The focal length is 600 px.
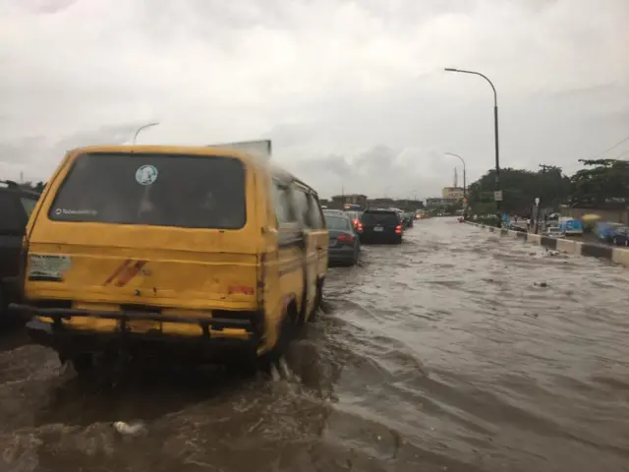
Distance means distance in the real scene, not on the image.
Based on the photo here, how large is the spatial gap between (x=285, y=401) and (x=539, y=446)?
1757 millimetres

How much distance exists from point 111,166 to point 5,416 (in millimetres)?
1867

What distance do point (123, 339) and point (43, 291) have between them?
2.16 feet

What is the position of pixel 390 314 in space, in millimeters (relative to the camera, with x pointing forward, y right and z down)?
(8570, 1092, 1120)

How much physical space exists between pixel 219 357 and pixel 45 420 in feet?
3.93

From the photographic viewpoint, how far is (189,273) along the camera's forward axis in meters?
4.11

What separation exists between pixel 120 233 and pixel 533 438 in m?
3.13

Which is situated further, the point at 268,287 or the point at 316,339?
the point at 316,339

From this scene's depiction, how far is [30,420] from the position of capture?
13.0 ft

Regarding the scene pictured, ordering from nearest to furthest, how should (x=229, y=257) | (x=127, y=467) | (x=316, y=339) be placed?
(x=127, y=467)
(x=229, y=257)
(x=316, y=339)

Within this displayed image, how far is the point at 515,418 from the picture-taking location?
14.4 ft

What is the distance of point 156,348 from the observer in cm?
418

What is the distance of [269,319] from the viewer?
13.9 ft

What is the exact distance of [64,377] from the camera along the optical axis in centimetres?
493

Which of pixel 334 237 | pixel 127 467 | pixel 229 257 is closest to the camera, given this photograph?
pixel 127 467

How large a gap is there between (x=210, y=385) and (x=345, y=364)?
1519 millimetres

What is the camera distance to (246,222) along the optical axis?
415cm

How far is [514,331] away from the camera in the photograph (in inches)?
289

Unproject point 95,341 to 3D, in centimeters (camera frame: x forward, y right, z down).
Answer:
(418, -153, 74)

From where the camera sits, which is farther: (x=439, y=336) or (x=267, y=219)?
(x=439, y=336)

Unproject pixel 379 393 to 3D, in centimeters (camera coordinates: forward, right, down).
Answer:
(486, 53, 128)

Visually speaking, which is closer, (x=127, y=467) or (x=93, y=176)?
(x=127, y=467)

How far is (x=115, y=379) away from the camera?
4801 mm
